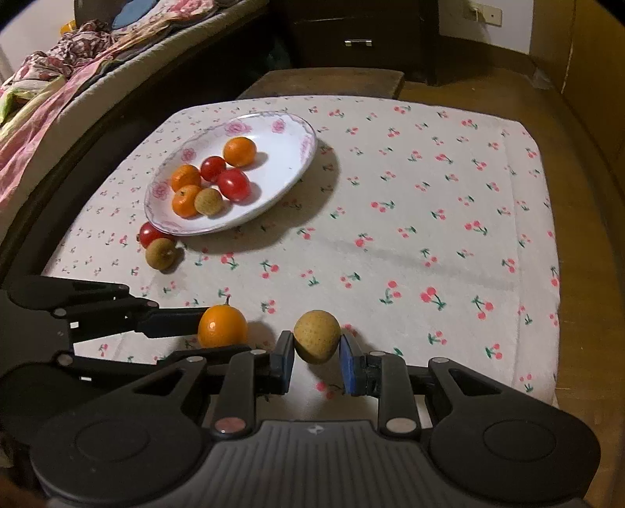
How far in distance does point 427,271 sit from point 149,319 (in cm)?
18.9

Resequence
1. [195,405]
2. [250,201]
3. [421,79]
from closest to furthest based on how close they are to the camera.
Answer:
[195,405], [250,201], [421,79]

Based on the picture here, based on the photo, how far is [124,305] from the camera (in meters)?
0.146

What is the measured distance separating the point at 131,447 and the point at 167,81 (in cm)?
68.4

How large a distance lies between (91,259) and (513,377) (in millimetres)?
436

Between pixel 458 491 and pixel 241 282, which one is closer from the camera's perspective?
pixel 458 491

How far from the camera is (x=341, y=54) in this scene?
2.732ft

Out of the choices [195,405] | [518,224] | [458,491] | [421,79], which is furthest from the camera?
[421,79]

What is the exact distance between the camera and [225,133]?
1.040 feet

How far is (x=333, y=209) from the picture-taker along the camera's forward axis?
247 millimetres

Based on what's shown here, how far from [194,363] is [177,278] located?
17.8 centimetres

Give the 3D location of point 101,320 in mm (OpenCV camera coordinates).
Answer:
(-124, 28, 134)

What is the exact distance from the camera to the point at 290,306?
209 millimetres

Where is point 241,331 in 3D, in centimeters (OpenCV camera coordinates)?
(-4.5, 3.7, 17.5)

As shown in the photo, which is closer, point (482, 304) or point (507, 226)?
point (482, 304)

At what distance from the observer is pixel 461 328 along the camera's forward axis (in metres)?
0.174

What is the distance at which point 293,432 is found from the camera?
5.4 cm

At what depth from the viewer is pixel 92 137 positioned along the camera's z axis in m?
0.358

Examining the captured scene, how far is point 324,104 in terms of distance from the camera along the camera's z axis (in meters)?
0.335

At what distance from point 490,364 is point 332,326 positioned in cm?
10.9

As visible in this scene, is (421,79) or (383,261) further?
(421,79)

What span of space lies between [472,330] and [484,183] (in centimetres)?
14.4

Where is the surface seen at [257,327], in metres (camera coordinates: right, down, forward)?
(-0.042, 0.040, 0.205)
